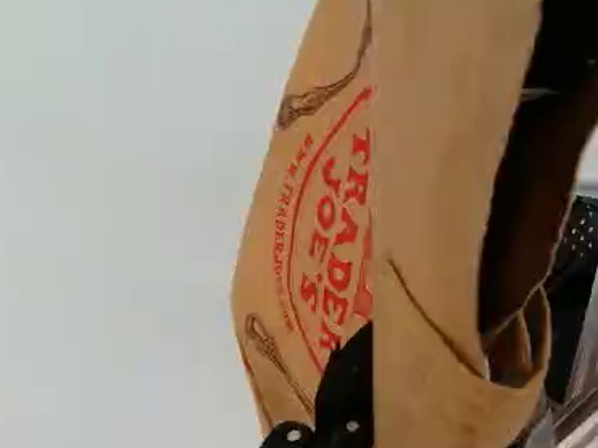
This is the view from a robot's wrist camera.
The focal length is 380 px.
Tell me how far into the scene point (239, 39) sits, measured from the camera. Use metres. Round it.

Looks like 0.78 metres.

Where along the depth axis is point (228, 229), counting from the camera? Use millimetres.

836 millimetres or so.

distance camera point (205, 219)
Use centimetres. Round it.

I'd say 85 centimetres.

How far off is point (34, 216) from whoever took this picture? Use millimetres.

It's roughly 939 millimetres from the lens.

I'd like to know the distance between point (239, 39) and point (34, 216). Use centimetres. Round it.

Around 57 centimetres, point to point.

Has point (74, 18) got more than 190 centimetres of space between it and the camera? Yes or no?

No.

